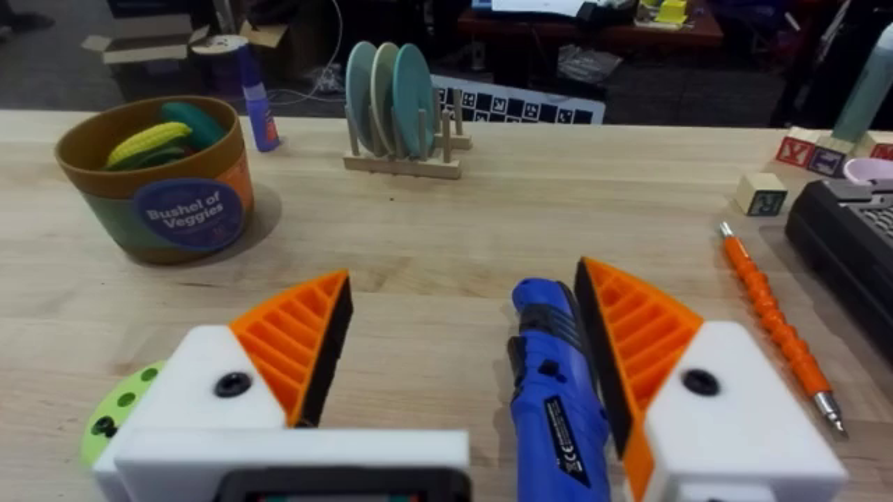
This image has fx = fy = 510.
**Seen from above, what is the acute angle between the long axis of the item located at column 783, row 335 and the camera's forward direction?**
2°

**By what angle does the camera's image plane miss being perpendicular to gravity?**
50°

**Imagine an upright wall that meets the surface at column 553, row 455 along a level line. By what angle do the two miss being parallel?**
79°

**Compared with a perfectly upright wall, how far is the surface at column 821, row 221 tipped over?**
6°

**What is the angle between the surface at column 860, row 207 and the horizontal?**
8°

